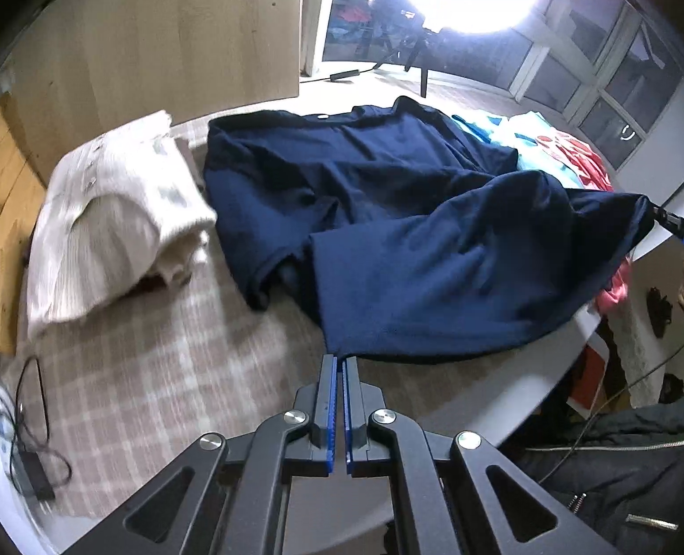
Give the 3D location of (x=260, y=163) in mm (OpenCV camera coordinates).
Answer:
(-102, -145, 313)

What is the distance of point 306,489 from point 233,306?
7.00 inches

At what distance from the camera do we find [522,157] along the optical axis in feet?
1.230

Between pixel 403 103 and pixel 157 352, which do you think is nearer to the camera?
pixel 157 352

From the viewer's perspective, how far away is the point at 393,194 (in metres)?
0.313

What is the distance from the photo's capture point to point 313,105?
0.431 m

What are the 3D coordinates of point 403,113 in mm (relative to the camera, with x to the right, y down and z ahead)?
(112, -303, 426)

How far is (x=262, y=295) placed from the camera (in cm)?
24.1

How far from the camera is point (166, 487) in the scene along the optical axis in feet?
0.139

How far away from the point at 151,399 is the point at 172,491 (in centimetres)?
19.6

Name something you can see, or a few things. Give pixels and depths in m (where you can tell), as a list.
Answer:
- adapter (30, 456)
- beige plaid cloth (137, 380): 0.186 m
- navy shirt (389, 221)
- folded cream ribbed garment (114, 221): 0.176 m
- bench (513, 389): 0.240 m

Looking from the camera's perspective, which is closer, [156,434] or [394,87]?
[156,434]

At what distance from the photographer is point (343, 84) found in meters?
0.504

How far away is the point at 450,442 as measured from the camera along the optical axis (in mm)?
68

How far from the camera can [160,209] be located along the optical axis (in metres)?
0.185

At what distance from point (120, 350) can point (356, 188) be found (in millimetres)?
313

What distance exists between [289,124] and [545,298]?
40.2 cm

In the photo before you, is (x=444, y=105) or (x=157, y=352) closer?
(x=157, y=352)
